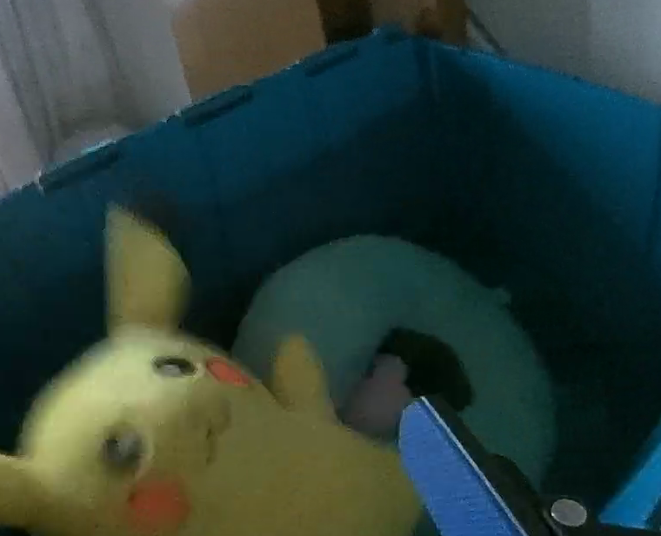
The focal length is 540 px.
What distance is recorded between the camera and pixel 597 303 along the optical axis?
0.458m

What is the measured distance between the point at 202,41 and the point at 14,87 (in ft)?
1.865

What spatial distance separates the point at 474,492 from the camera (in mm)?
89

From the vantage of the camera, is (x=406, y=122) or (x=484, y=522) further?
(x=406, y=122)

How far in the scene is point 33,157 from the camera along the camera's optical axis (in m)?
1.063

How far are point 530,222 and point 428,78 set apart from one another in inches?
6.61

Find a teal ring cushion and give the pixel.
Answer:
(417, 333)

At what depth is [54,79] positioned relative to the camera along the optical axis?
44.79 inches

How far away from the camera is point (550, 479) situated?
389mm

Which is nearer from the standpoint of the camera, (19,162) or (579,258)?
(579,258)

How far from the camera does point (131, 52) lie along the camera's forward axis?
1.174 m

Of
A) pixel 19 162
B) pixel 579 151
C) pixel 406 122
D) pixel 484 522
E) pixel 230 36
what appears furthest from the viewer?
pixel 19 162

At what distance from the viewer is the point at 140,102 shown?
1.276 meters

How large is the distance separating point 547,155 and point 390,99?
0.518 ft

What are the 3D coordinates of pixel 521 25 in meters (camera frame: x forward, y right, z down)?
(0.537, 0.231, -0.261)

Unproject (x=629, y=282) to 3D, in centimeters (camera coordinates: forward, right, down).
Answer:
(42.0, 26.7, 1.6)

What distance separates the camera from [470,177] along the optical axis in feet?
1.715

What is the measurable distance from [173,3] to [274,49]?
0.213m
